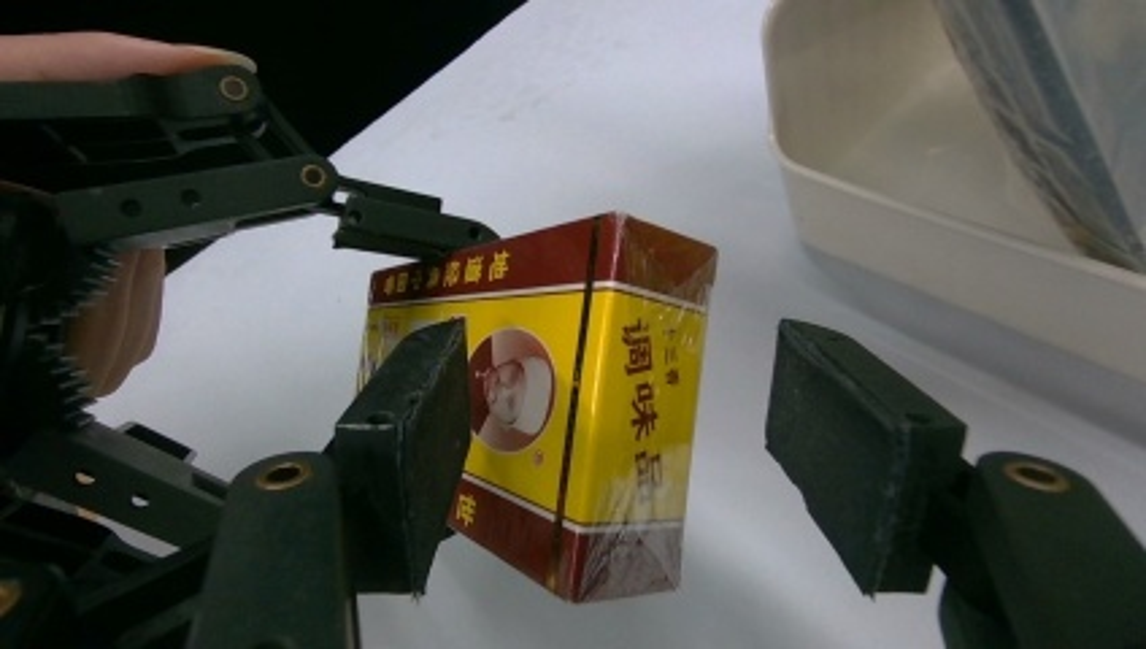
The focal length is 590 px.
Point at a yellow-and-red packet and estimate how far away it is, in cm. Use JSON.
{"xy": [579, 296], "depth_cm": 10.1}
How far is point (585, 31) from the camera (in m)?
0.42
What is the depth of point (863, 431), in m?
0.07
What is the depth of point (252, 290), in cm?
36.8
